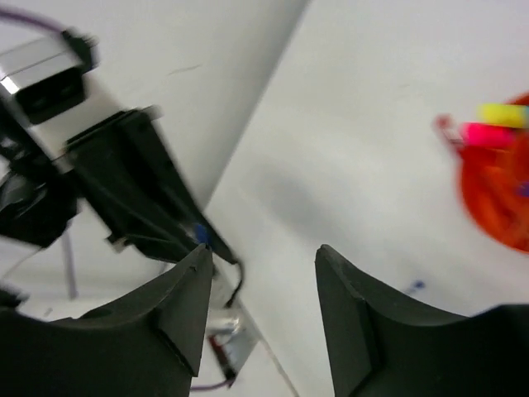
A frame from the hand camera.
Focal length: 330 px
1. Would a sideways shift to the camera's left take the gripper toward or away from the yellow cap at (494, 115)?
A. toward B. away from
B. away from
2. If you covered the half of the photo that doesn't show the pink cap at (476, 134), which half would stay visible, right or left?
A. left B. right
B. right
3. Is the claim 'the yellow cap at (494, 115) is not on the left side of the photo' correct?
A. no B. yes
B. yes
